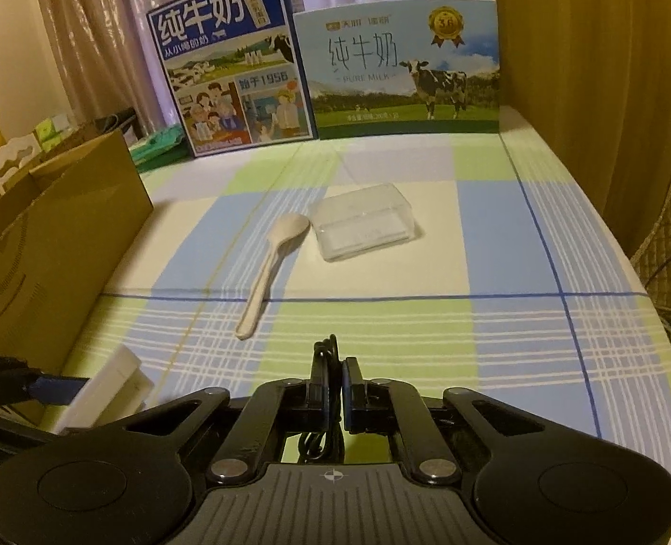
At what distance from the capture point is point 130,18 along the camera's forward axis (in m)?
1.067

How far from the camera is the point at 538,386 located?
0.611ft

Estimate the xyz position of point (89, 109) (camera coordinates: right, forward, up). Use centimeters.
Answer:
(-132.3, 142.8, 89.0)

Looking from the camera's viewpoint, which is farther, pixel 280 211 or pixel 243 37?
pixel 243 37

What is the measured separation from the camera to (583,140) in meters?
0.543

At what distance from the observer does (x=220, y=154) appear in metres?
0.544

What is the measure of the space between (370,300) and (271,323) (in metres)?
0.077

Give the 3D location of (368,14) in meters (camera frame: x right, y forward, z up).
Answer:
(0.043, 0.368, 0.333)

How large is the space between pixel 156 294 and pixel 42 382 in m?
0.167

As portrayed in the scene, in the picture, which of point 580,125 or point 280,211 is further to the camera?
point 580,125

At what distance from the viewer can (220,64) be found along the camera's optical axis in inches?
17.22

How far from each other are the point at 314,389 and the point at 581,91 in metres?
0.704

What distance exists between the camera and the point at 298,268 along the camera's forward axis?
0.304 meters

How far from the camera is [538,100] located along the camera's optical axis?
51.4cm

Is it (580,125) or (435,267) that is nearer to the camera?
(435,267)

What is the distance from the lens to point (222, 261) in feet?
1.084

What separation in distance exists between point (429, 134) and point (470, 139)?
5.9cm

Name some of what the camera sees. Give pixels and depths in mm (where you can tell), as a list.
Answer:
- night light (110,388): 144 mm
- cow milk box (400,71): 416 mm
- black cable (329,355)
